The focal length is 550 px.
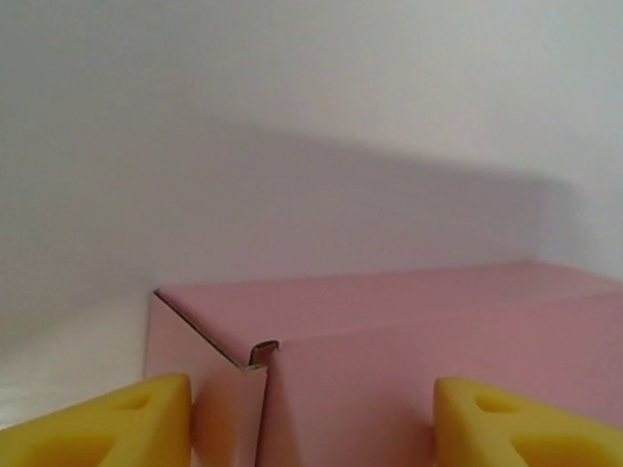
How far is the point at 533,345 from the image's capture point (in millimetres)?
122

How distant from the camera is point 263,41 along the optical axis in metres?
0.117

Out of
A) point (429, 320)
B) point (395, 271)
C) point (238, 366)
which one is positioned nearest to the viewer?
point (238, 366)

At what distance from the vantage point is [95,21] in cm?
9.5

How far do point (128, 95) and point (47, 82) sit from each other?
0.047 ft

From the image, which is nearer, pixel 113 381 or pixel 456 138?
pixel 113 381

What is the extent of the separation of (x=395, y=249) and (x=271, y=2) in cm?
7.9

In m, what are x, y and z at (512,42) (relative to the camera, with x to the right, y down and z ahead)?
(0.065, -0.062, 0.173)

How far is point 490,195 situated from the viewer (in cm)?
18.6

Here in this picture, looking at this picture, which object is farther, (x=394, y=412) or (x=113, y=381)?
(x=113, y=381)

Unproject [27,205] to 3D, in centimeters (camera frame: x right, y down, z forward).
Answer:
(-5.1, -0.5, 9.7)

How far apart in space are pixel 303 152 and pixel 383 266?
4.7cm

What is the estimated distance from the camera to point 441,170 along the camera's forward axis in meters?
0.166

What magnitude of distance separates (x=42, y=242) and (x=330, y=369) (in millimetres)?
57

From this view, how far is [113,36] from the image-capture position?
98mm

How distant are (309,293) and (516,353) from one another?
46 millimetres

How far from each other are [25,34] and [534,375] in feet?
0.390

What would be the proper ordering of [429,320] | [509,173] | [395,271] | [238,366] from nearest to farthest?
[238,366] < [429,320] < [395,271] < [509,173]

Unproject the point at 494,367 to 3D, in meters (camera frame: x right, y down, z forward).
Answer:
(0.037, 0.027, 0.112)

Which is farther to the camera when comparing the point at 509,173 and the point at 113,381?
the point at 509,173

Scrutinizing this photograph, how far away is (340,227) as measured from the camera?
0.146 m

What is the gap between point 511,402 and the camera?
8.1cm

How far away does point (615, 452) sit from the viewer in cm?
6.7
